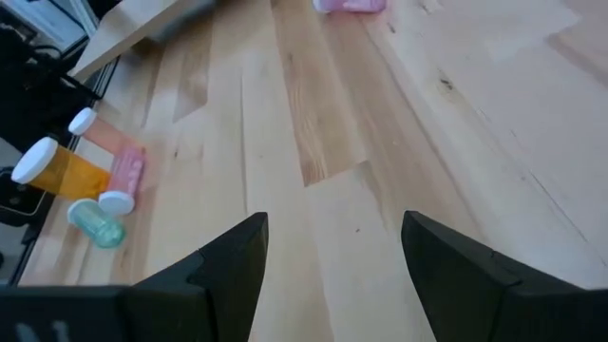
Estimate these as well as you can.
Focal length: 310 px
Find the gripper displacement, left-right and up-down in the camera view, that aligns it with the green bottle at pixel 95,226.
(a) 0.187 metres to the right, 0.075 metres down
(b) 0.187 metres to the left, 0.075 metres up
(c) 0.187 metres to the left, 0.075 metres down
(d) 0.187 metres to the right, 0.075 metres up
(c) 0.187 metres to the left, 0.075 metres down

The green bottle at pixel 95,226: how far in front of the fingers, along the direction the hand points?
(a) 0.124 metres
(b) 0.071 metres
(a) 0.124 metres

